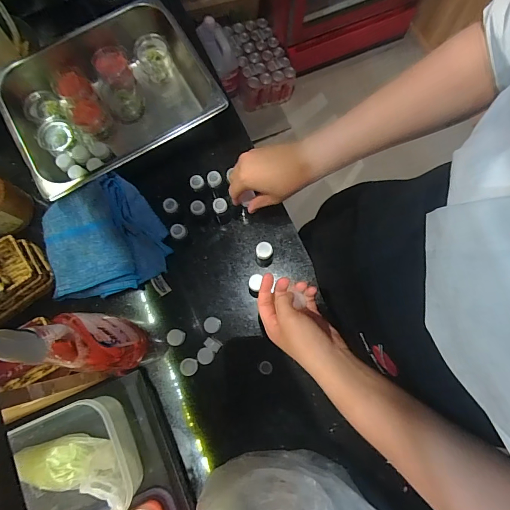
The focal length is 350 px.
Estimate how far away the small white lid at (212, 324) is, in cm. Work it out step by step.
Edges: (203, 325), (221, 325)
Physical size ≈ 2.9 cm
Size in pixels = 221 - 203 = 18 px
Depth = focal length * physical size / size in pixels = 350 * 2.9 / 18 = 56.4 cm
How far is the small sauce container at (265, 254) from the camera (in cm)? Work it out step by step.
Edges: (264, 241), (264, 267)
Physical size ≈ 4.2 cm
Size in pixels = 267 - 241 = 26 px
Depth = focal length * physical size / size in pixels = 350 * 4.2 / 26 = 56.5 cm
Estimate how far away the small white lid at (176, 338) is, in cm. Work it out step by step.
Edges: (166, 337), (185, 337)
Physical size ≈ 3.1 cm
Size in pixels = 185 - 166 = 19 px
Depth = focal length * physical size / size in pixels = 350 * 3.1 / 19 = 57.1 cm
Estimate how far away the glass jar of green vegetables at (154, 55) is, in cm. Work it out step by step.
Edges: (146, 34), (163, 83)
Physical size ≈ 9.5 cm
Size in pixels = sqrt((163 - 146)^2 + (83 - 34)^2) = 52 px
Depth = focal length * physical size / size in pixels = 350 * 9.5 / 52 = 63.9 cm
